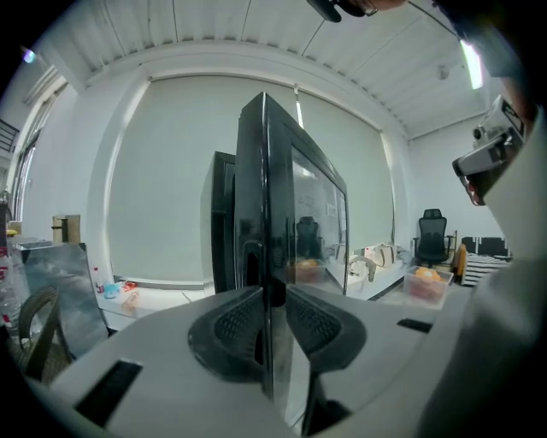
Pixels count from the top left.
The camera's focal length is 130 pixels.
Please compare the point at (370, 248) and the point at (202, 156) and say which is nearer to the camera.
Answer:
The point at (202, 156)
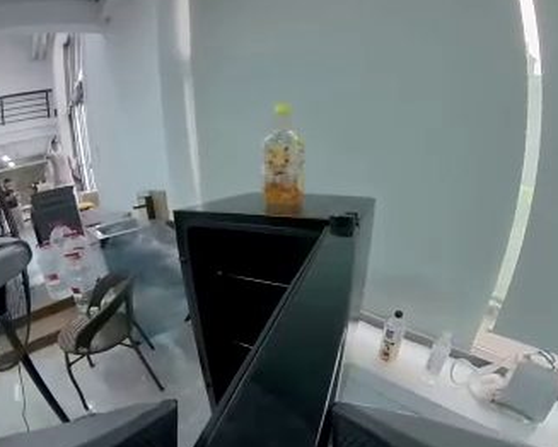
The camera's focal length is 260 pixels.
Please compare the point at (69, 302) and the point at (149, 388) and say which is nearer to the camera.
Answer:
The point at (149, 388)
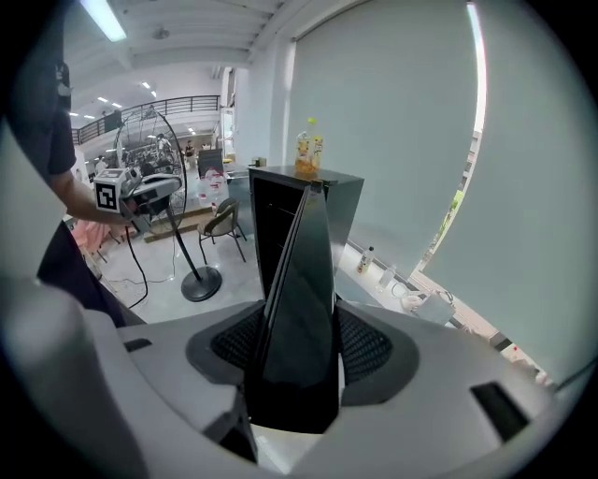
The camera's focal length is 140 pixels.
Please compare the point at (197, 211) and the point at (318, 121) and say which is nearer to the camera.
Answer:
The point at (318, 121)
